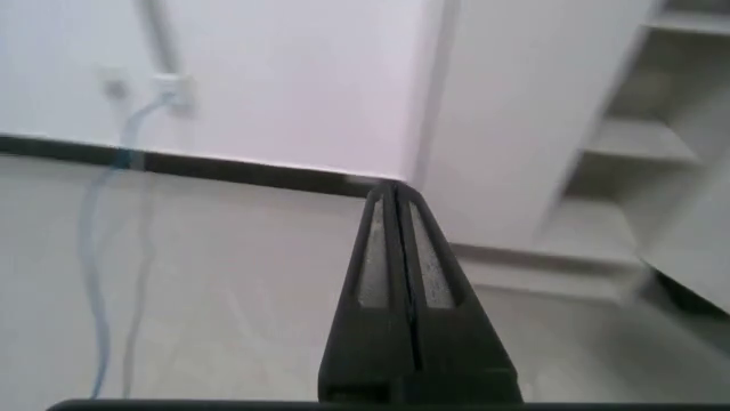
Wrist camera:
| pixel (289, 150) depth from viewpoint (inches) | 33.6 |
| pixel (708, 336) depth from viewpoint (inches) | 28.8 |
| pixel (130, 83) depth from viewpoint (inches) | 30.9 |
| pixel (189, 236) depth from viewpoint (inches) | 32.1 |
